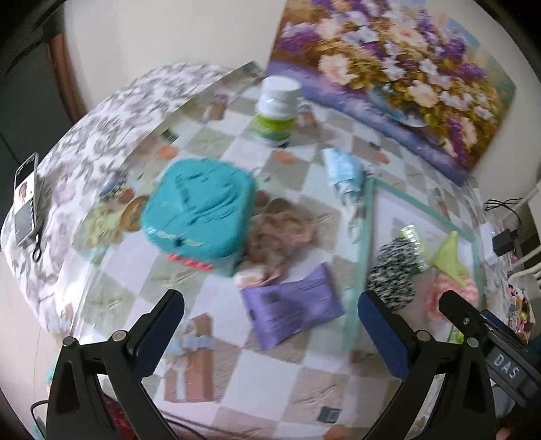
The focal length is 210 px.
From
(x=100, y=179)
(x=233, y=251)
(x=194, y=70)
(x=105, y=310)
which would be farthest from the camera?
(x=194, y=70)

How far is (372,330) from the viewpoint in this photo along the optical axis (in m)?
0.085

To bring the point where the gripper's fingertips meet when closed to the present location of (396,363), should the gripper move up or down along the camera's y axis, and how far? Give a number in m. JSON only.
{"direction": "down", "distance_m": 0.018}

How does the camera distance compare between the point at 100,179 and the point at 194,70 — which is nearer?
the point at 100,179

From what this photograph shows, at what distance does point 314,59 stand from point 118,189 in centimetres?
44.4

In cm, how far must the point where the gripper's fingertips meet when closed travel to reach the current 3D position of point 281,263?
9.2

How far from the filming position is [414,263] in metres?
0.194

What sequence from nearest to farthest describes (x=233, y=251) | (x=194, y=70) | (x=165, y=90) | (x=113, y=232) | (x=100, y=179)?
(x=233, y=251), (x=113, y=232), (x=100, y=179), (x=165, y=90), (x=194, y=70)

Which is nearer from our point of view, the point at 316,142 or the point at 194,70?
the point at 316,142

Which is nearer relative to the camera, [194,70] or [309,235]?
[309,235]

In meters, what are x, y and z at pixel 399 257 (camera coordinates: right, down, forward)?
(0.149, 0.028, 0.205)

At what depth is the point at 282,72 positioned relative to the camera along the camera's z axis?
36.5 centimetres

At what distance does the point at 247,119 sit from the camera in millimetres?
325

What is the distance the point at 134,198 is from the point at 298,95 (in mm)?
249

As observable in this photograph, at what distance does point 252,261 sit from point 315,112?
346 millimetres

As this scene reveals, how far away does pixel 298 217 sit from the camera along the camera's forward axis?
0.773 feet

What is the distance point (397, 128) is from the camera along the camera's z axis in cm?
36.9

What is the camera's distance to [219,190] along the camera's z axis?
14.6 cm

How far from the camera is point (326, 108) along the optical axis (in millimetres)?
390

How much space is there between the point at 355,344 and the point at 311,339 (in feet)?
0.174

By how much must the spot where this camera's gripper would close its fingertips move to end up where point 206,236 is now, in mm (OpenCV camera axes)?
(-41, -32, 2)

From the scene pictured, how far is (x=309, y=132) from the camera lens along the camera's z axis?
335 mm

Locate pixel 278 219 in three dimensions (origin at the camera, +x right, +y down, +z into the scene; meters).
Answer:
(0.009, -0.014, 0.224)

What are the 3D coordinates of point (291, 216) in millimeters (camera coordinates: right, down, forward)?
(24, -19, 233)

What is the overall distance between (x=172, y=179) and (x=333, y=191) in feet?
0.706

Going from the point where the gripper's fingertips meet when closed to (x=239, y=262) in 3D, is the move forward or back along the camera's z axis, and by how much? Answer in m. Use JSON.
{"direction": "forward", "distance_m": 0.065}

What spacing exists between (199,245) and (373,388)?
24.3 cm
